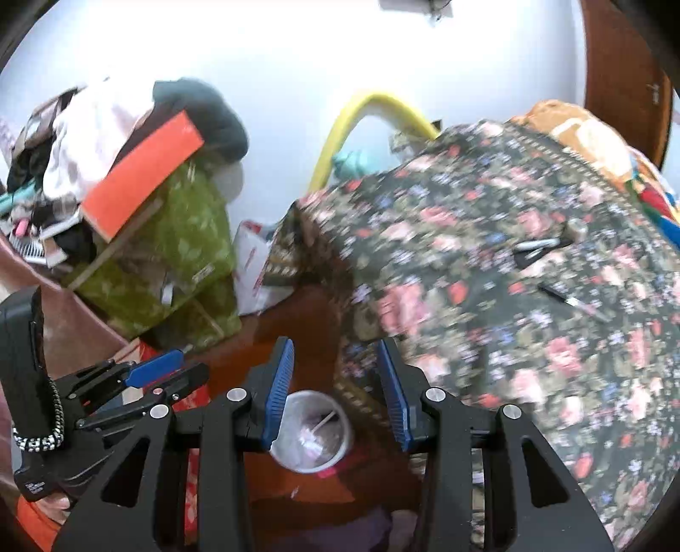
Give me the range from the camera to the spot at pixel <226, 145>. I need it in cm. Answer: Depth: 68.7 centimetres.
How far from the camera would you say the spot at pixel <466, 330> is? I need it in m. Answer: Depth: 0.265 metres.
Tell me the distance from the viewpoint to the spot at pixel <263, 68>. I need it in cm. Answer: It's about 65.5 centimetres away.
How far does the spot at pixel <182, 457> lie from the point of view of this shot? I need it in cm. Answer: Roughly 5.9 centimetres.
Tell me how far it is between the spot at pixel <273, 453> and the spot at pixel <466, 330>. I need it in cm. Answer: ~45.7 centimetres
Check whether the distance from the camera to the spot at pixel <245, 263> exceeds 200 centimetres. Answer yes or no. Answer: No
